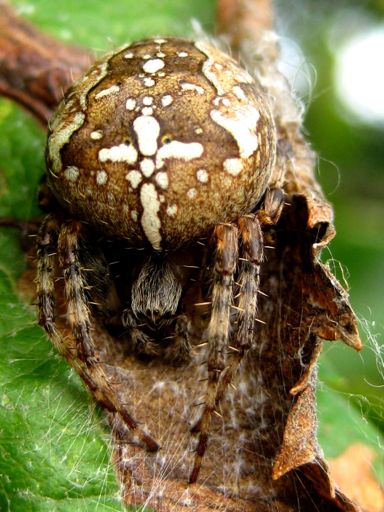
Give the true size of the spider at pixel (159, 210) along its longest axis. -> The length of the spider at pixel (159, 210) is about 0.8 in.
What does the spider at pixel (159, 210) measure across? -> To fit around the spider at pixel (159, 210), the fingers should spread 0.5 in.
depth of the spider at pixel (159, 210) -> The distance between the camera and the spider at pixel (159, 210) comes out to 1.4 in.
